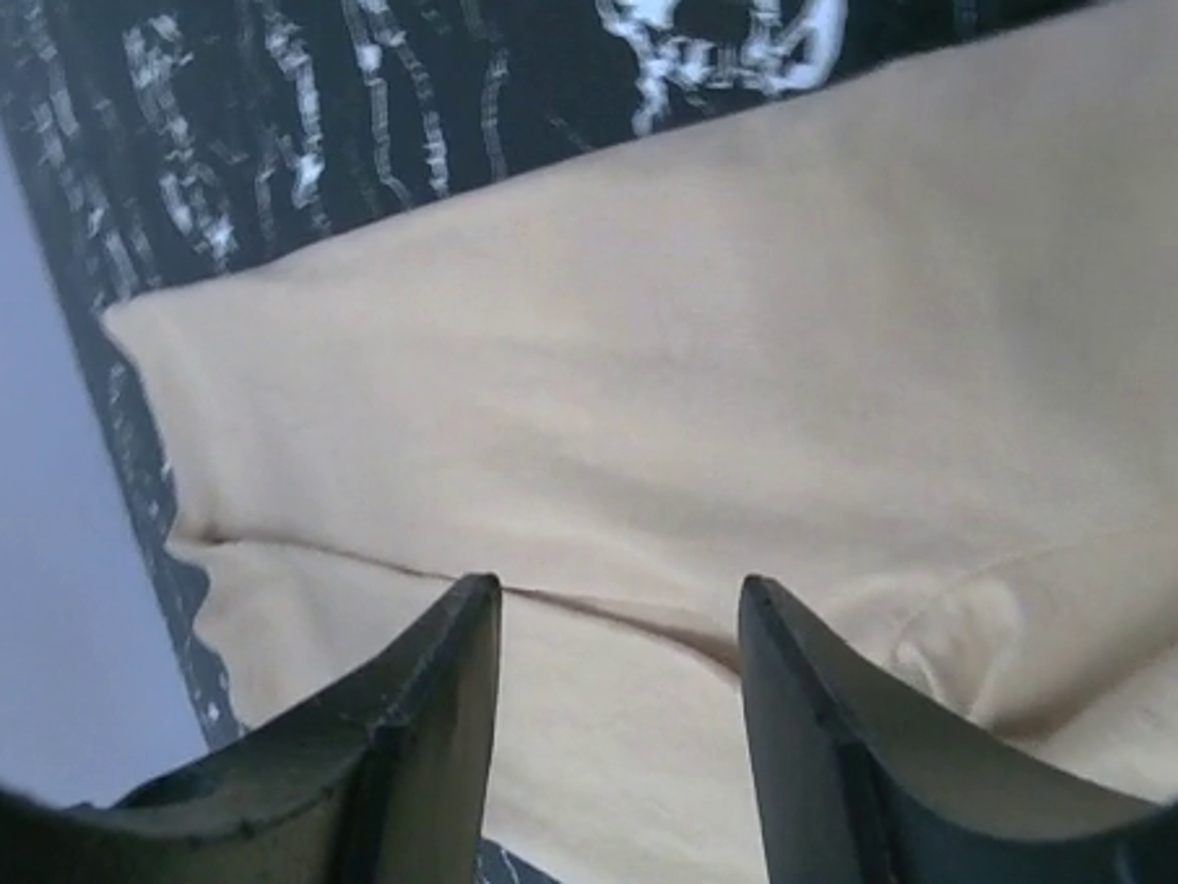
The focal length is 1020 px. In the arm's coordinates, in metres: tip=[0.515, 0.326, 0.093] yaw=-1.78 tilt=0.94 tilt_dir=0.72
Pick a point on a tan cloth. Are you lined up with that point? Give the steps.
Tan cloth: pixel (1020, 344)
Spot straight below the gripper: (912, 469)
Gap right in the picture ≈ 0.020 m
Gap up in the picture ≈ 0.028 m
Picture right, in the arm's axes = (cos(yaw), sin(yaw)) = (cos(-1.78), sin(-1.78)) = (-0.208, -0.978)
Picture up, in the arm's axes = (-sin(yaw), cos(yaw)) = (0.978, -0.208)
Move = gap right * picture right + gap up * picture up = 0.020 * (-0.208, -0.978) + 0.028 * (0.978, -0.208) = (0.023, -0.025) m
Goal = tip + move = (0.515, 0.326) + (0.023, -0.025) = (0.538, 0.301) m
Distance to move = sqrt(0.023^2 + (-0.025)^2) = 0.034 m
Lined up (within 0.02 m)? 0.034 >= 0.02, so no
